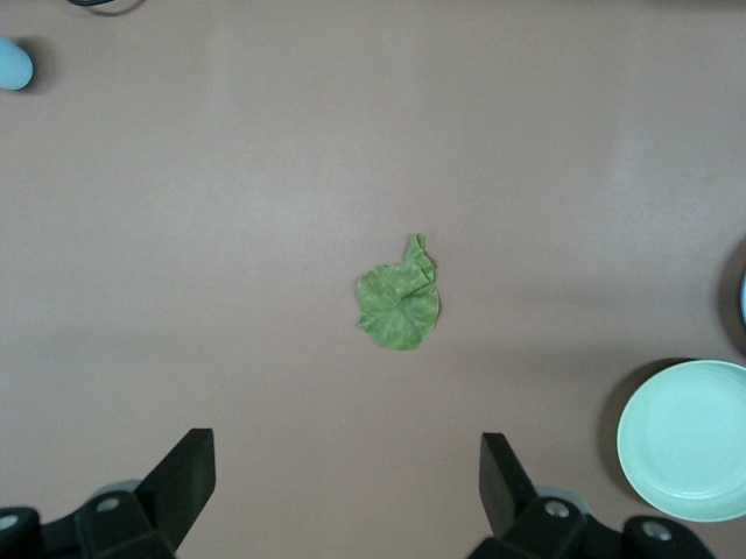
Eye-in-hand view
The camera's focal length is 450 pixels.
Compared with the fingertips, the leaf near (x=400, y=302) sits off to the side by 4.0 centimetres right.
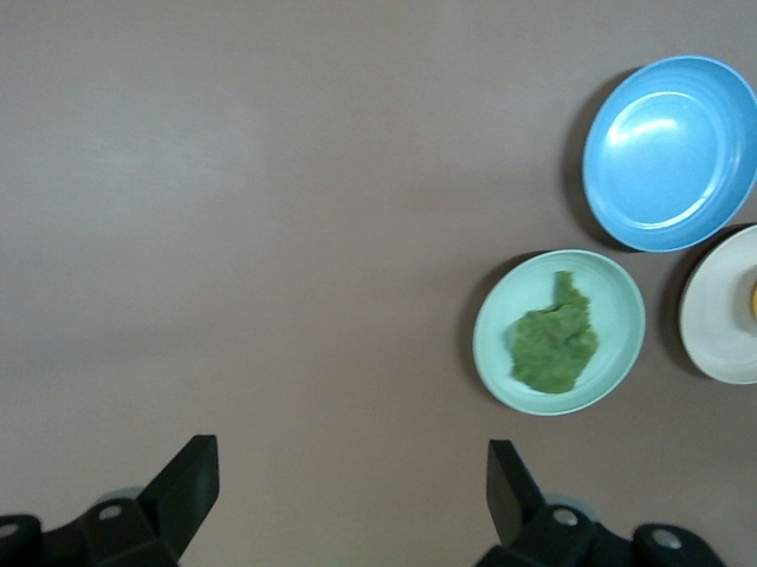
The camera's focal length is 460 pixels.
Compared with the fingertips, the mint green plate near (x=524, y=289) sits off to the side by 16.9 centimetres right.
